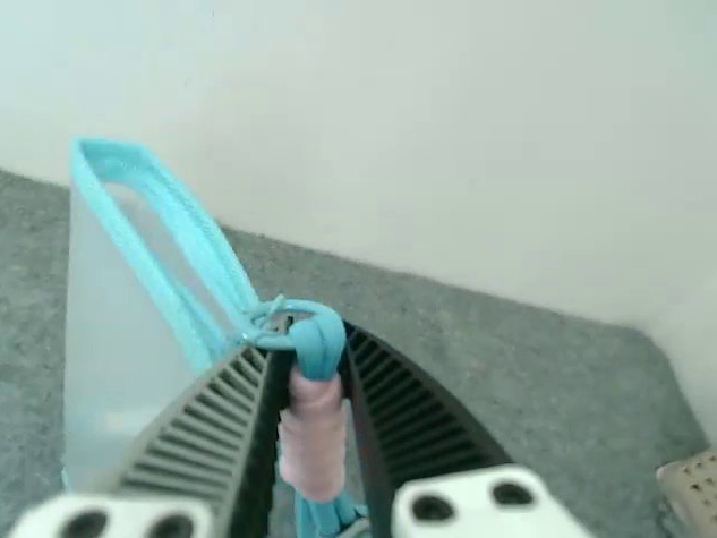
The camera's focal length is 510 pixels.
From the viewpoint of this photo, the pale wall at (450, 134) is 41.0 centimeters away.
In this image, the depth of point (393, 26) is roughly 34.7 centimeters.
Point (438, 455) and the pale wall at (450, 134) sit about 35.9 centimeters from each other.
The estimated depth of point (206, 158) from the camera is 39.6 centimeters.
